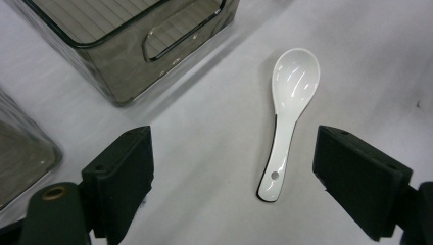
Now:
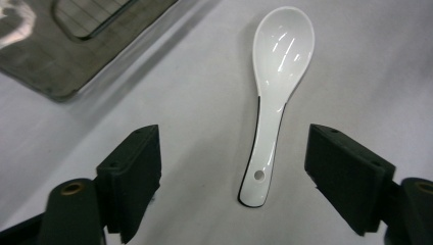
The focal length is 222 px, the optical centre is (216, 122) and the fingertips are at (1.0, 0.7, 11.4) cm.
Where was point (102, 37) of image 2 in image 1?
[160, 59]
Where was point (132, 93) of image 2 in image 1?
[175, 104]
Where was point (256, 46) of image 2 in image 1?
[275, 75]
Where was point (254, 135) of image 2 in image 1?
[271, 144]
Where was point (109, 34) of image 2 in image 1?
[166, 57]
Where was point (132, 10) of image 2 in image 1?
[186, 40]
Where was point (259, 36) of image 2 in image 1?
[277, 68]
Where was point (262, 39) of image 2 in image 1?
[280, 70]
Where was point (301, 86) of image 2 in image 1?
[308, 109]
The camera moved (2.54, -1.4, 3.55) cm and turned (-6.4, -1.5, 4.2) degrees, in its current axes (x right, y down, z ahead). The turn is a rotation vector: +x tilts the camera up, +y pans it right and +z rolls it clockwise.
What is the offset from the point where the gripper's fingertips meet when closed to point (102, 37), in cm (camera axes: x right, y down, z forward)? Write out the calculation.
Match in image 1: (160, 59)
Lens distortion: small
Without the rotation = (160, 59) rotated by (6.4, 1.5, -4.2) degrees = (159, 36)
Parallax in x = 159 - 102 = 57 px
Pixels from centre = 159 - 216 = -57 px
Depth = (focal length × move right - pixels from centre × move ahead) / parallax = (222 × 2.54 - (-57) × 3.55) / 57 = (563.88 - (-202.35)) / 57 = 766.23 / 57 = 13.4 cm
Right of the camera = (x - centre x) × depth / focal length = (102 - 216) × 13.4 / 222 = -6.9 cm
Down from the camera = (y - centre y) × depth / focal length = (37 - 122) × 13.4 / 222 = -5.1 cm
Offset = (right, down, depth) - fingertips = (-6.9, -5.1, 13.4) - (1.0, 0.7, 11.4) = (-7.9, -5.8, 2.0) cm
Between the fingers? no
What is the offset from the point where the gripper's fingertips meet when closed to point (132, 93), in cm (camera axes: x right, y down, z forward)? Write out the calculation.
Match in image 1: (175, 104)
Lens distortion: small
Without the rotation = (175, 104) rotated by (6.4, 1.5, -4.2) degrees = (178, 82)
Parallax in x = 178 - 132 = 46 px
Pixels from centre = 178 - 216 = -38 px
Depth = (focal length × move right - pixels from centre × move ahead) / parallax = (222 × 2.54 - (-38) × 3.55) / 46 = (563.88 - (-134.9)) / 46 = 698.78 / 46 = 15.2 cm
Right of the camera = (x - centre x) × depth / focal length = (132 - 216) × 15.2 / 222 = -5.8 cm
Down from the camera = (y - centre y) × depth / focal length = (93 - 122) × 15.2 / 222 = -2.0 cm
Offset = (right, down, depth) - fingertips = (-5.8, -2.0, 15.2) - (1.0, 0.7, 11.4) = (-6.8, -2.7, 3.8) cm
Between the fingers? no
